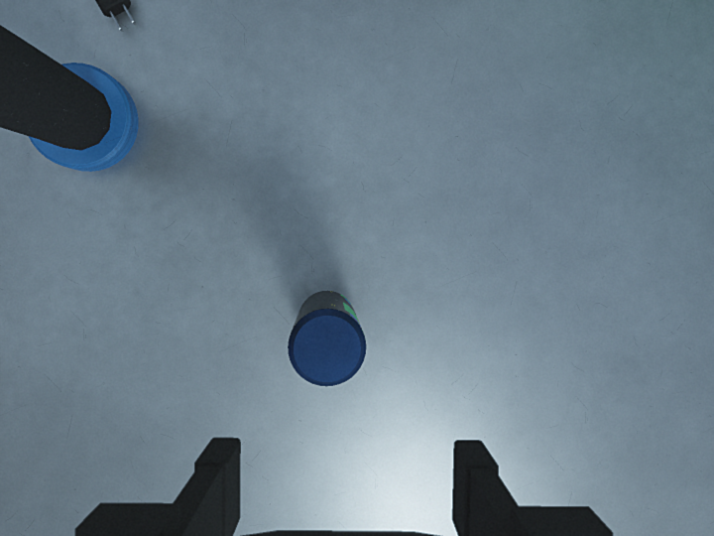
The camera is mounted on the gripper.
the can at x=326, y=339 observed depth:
0.32 m
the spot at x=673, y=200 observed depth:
0.47 m
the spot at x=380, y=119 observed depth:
0.45 m
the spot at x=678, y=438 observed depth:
0.49 m
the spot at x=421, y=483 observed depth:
0.47 m
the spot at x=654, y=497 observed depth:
0.49 m
